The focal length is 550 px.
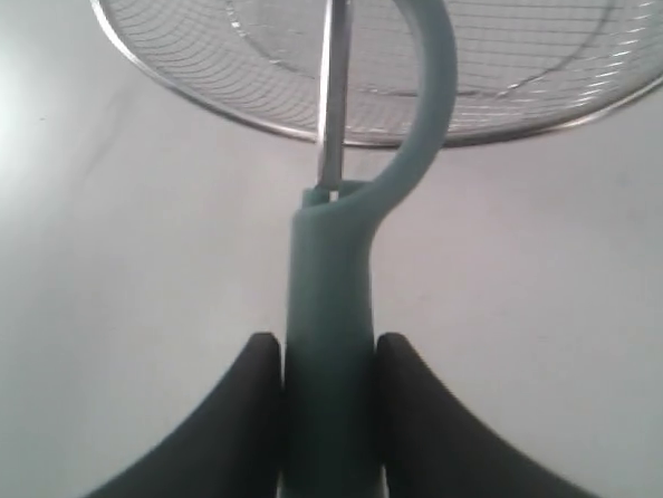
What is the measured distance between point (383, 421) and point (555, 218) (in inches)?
7.41

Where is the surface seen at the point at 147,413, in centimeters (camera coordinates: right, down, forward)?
(-10.5, 9.4, 32.0)

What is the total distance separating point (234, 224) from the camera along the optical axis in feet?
1.035

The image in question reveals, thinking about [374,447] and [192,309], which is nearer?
[374,447]

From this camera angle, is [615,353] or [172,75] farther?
[172,75]

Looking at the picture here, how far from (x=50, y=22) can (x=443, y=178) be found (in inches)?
12.32

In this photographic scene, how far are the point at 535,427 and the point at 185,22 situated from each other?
0.281 m

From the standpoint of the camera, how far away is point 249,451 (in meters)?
0.081

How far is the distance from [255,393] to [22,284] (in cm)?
34.2

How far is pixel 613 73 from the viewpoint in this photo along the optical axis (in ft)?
0.775

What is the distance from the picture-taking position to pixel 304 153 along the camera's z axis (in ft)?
1.002

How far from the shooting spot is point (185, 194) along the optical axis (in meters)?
0.331

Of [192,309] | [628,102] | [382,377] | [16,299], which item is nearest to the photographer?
[382,377]

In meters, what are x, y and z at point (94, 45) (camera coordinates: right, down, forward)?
(-0.163, -0.140, 0.375)

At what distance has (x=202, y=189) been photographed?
0.327 meters

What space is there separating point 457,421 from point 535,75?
8.72 inches

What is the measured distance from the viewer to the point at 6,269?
1.243 ft

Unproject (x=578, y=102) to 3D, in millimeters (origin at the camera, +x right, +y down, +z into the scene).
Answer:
(93, -55, 208)

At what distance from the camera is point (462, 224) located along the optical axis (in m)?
0.269

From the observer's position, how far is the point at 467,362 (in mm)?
260

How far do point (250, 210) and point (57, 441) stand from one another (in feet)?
0.614

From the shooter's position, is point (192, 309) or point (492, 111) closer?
point (492, 111)

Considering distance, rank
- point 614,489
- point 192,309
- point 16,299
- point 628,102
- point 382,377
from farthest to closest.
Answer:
point 16,299 > point 192,309 > point 614,489 > point 628,102 > point 382,377
